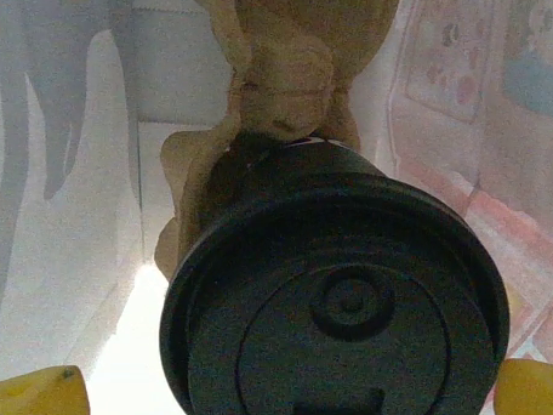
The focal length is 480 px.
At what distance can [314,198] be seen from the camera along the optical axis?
88 mm

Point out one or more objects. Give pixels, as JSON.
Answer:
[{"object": "takeout coffee", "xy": [334, 365]}, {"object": "brown pulp carrier", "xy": [274, 62]}]

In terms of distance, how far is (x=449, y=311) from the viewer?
0.09m

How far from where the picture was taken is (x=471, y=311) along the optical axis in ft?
0.28

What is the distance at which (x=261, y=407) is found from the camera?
3.68 inches

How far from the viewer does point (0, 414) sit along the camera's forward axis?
0.235ft

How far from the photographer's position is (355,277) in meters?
0.08

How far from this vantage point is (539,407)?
78 millimetres

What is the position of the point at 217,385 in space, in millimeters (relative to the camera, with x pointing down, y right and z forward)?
(34, -11, 90)

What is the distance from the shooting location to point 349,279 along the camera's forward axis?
0.276 feet

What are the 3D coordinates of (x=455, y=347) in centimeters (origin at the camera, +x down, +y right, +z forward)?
(2.6, 3.4, 8.8)
